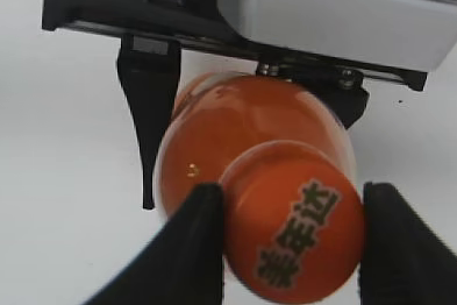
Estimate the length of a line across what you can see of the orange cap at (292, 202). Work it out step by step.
Physical span ~ 3.4 cm
Endpoints: (289, 142), (299, 304)
Apparent span = sqrt((299 - 289)**2 + (304 - 142)**2) = 162 px
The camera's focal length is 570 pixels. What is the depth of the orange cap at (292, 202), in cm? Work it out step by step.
Depth = focal length * physical span / apparent span = 570 * 3.4 / 162 = 12.0 cm
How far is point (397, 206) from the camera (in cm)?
10.5
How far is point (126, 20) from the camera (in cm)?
21.9
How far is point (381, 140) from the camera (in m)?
0.372
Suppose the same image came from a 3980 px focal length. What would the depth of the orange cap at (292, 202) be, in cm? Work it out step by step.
Depth = focal length * physical span / apparent span = 3980 * 3.4 / 162 = 83.5 cm
